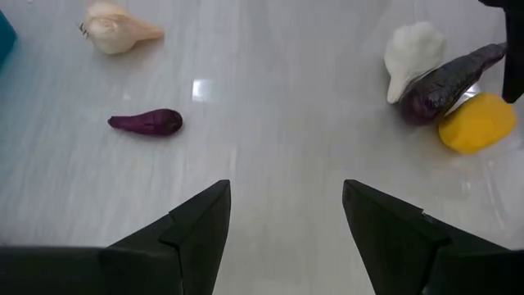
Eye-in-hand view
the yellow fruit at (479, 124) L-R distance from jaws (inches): 7.0 right
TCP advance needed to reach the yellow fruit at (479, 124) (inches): 5.0
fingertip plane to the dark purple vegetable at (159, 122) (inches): 4.7
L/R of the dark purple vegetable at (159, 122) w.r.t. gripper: left
